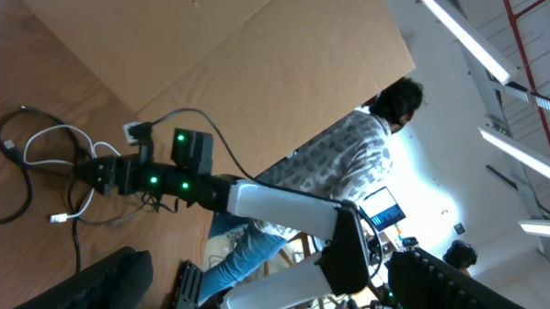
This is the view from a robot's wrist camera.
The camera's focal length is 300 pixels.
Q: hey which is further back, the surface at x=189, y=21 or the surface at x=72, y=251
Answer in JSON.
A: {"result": "surface at x=189, y=21"}
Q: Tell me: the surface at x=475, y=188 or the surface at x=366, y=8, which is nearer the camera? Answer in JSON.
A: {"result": "surface at x=366, y=8"}
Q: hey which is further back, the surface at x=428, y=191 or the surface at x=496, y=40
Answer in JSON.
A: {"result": "surface at x=428, y=191"}
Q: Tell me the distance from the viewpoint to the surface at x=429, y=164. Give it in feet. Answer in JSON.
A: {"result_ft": 12.5}
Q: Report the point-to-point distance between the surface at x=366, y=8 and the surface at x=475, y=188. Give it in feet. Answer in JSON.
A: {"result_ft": 13.1}
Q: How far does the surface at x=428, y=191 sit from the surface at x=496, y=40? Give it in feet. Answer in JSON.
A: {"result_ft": 6.3}
